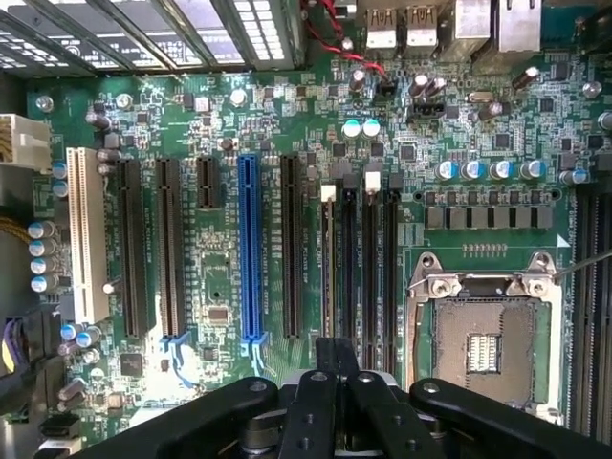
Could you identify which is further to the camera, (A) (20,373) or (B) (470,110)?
(B) (470,110)

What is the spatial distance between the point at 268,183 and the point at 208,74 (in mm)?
62

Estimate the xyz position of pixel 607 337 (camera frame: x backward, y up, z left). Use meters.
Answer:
(-0.184, -0.051, -0.149)

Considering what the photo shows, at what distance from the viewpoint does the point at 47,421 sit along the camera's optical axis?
0.651ft

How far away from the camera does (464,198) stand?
0.185 metres

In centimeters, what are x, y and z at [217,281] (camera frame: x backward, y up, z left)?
(-19.5, -2.5, 4.5)

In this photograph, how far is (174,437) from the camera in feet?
0.255

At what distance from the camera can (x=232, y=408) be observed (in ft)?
0.295

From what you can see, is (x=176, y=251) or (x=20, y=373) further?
(x=176, y=251)

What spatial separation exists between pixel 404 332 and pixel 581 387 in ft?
0.308

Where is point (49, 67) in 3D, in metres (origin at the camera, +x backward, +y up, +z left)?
(-0.178, 0.080, 0.122)

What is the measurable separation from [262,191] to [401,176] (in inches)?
2.68

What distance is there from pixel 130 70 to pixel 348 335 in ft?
0.560

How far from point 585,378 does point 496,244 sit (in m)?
0.082

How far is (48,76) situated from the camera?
0.189 meters

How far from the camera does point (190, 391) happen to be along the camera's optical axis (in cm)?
19.9

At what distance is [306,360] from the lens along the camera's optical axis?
0.195 meters

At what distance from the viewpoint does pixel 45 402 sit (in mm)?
187

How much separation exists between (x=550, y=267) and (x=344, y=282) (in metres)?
0.103

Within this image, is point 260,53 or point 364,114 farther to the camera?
point 364,114

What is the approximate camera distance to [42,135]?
187mm
